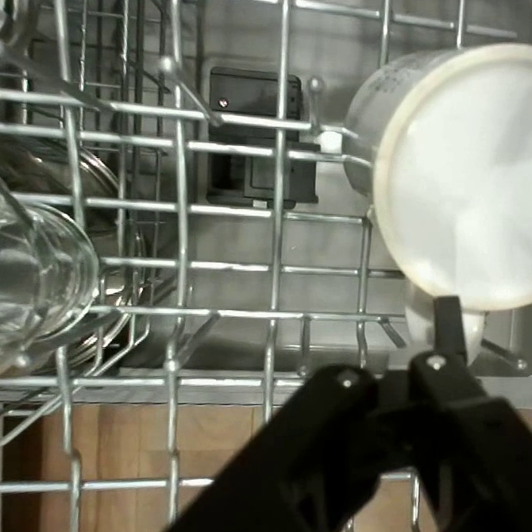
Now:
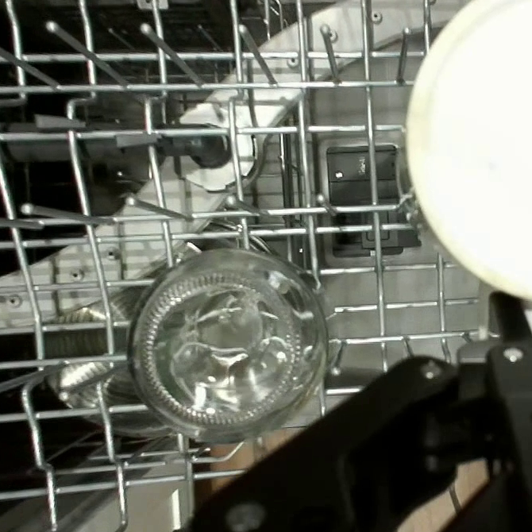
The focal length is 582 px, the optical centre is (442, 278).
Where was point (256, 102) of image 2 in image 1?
out of view
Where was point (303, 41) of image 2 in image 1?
out of view
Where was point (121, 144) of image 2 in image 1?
out of view
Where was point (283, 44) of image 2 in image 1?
out of view
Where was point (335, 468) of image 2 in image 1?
on the gripper
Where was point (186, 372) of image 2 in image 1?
out of view
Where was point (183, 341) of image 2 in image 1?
out of view
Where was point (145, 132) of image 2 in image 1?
out of view
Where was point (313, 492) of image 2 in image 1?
on the gripper
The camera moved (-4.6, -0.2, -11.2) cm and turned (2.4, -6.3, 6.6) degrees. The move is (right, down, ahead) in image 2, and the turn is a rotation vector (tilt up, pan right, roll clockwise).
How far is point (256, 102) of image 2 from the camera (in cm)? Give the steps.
In image 1: out of view, so can't triangulate
Estimated depth ≈ 38.8 cm
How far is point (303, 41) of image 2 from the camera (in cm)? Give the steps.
In image 1: out of view, so can't triangulate
Estimated depth ≈ 38.7 cm
